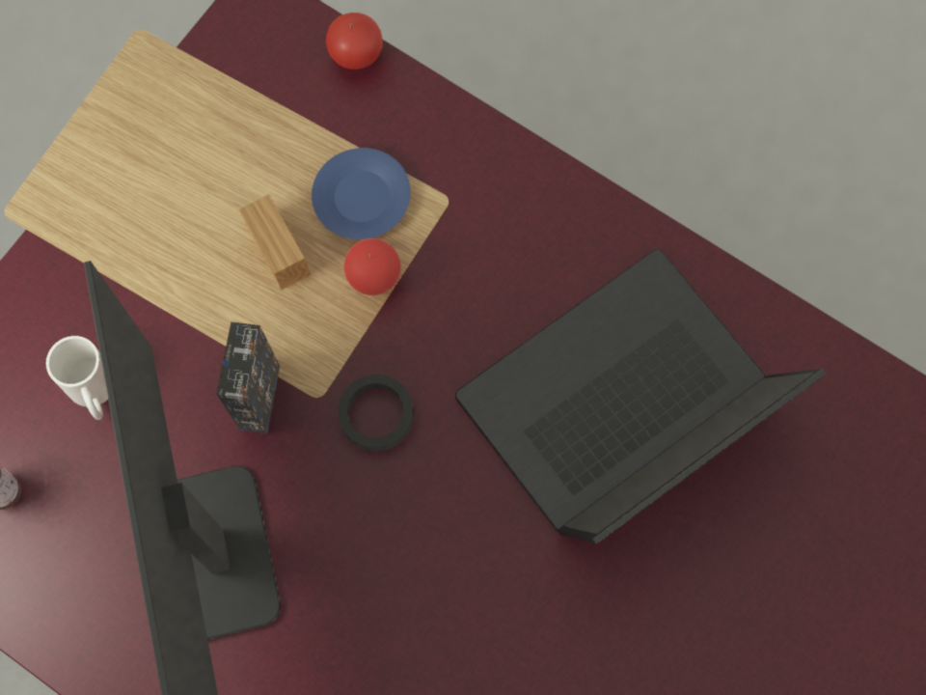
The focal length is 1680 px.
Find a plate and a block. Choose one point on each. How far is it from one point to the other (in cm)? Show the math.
Plate: pixel (361, 193), depth ≈ 237.8 cm
Block: pixel (275, 241), depth ≈ 229.4 cm
Gap in the image plane ≈ 13.4 cm
Depth gap = 237.8 - 229.4 = 8.4 cm
Distance = √(gap in the image plane² + depth gap²) = √(13.4² + 8.4²) = 15.8 cm
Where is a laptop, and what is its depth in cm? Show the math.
Location: (622, 400)
Opposite edges: (514, 476), (721, 323)
Size in pixels = √((721 - 514)² + (476 - 323)²) = 257 px
Real size ≈ 35.3 cm
Depth = focal length · real size / size in pixels = 1680 · 35.3 / 257 = 230.8 cm
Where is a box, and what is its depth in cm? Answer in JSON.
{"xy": [248, 377], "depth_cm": 212.1}
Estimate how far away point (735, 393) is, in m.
2.26
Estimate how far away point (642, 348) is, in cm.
228.1
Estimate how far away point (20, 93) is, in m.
3.31
